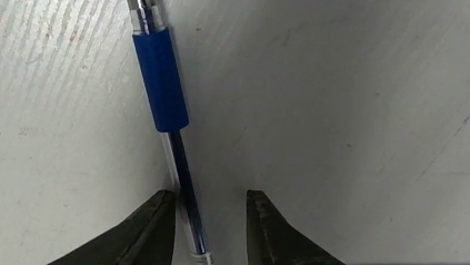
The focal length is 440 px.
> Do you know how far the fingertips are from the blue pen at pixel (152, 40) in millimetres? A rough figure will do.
58
